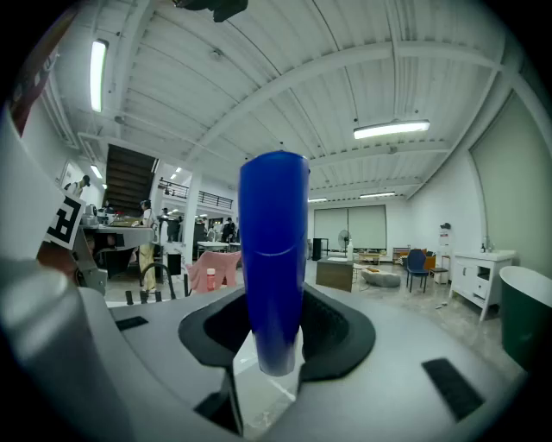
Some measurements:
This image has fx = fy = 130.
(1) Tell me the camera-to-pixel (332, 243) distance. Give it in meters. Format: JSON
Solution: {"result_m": 5.50}
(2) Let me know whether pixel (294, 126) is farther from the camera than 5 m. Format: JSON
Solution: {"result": false}
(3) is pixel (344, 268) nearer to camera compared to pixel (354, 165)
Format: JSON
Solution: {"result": true}
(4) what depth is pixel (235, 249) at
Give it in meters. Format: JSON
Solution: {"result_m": 3.89}
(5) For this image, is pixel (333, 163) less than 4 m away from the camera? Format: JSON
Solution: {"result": true}
